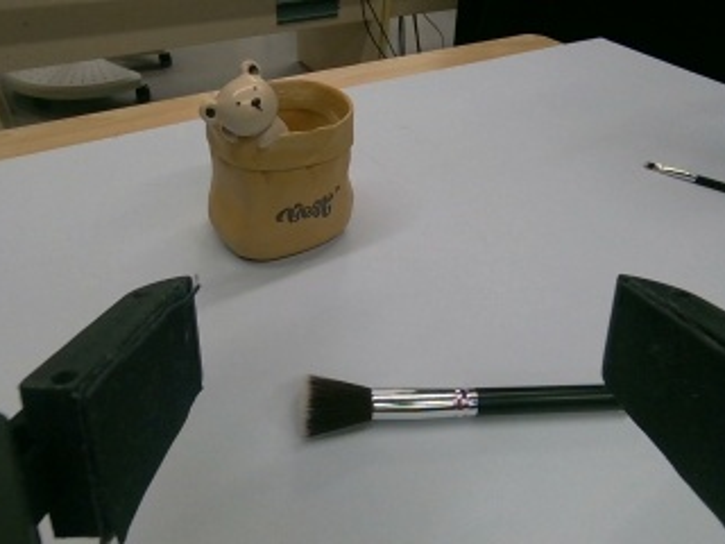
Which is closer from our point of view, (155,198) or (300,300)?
(300,300)

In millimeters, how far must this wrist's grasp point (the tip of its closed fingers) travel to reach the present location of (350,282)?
162

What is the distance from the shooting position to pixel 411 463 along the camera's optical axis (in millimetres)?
199

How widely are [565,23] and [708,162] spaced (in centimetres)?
110.0

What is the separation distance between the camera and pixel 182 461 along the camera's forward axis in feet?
0.63

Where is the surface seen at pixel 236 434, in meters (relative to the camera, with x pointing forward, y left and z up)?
(0.204, 0.053, -0.068)

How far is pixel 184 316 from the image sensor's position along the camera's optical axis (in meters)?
0.09

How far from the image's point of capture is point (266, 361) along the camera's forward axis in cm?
23.1

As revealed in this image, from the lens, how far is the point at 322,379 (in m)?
0.21

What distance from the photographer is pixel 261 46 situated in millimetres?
2255

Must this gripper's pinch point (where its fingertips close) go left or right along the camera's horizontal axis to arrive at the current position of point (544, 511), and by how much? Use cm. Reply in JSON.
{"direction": "right", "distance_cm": 6.3}

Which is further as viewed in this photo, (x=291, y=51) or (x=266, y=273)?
(x=291, y=51)

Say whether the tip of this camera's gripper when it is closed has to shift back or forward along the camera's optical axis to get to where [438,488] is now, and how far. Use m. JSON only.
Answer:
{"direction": "forward", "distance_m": 0.079}

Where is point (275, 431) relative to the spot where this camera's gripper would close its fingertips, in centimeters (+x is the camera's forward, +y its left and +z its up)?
(9.2, 4.4, -5.9)

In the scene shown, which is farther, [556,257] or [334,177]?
[556,257]

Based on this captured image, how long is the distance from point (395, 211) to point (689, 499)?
0.21 m

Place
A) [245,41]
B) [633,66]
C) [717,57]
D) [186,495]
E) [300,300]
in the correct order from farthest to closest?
[245,41] → [717,57] → [633,66] → [300,300] → [186,495]

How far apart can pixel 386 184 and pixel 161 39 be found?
1.26m

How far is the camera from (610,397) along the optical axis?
0.715 feet

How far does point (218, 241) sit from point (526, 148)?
0.26 m

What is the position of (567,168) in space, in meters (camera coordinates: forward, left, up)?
(0.384, -0.159, 0.080)

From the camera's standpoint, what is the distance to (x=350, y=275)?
0.28 metres

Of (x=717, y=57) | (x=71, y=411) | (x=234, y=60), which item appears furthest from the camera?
(x=234, y=60)

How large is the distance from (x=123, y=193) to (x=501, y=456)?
278mm

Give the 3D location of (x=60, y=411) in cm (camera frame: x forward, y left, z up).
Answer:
(6.0, 3.8, -1.7)

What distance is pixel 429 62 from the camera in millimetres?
593
